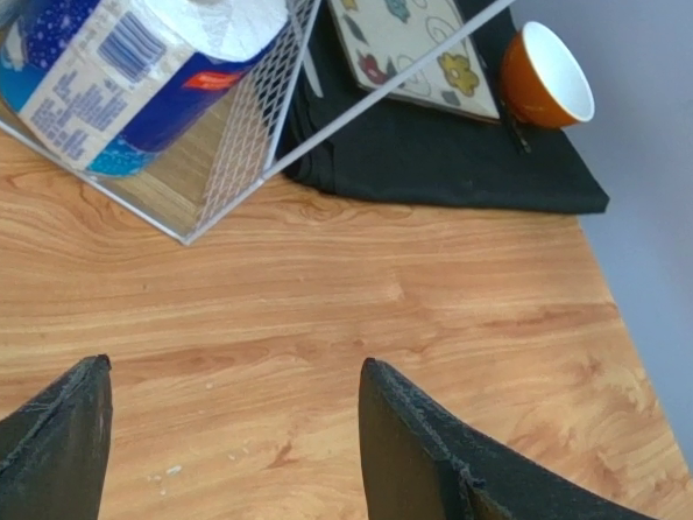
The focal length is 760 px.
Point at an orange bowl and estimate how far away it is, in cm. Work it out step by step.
Pixel: (545, 74)
Edges: (517, 33), (563, 126)
Size in the image = √((563 − 517)² + (126 − 33)²) = 104 px
Real size ≈ 10.3 cm
Depth = focal length × real size ÷ size in the image = 760 × 10.3 ÷ 104 = 75.3 cm
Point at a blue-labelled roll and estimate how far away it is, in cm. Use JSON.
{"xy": [139, 21], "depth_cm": 32.1}
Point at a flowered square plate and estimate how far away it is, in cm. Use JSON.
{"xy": [393, 6], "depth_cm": 69.8}
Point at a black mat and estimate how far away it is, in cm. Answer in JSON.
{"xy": [464, 163], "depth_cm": 66.7}
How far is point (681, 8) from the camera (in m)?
0.776
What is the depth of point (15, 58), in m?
0.370
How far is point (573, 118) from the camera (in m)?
0.743
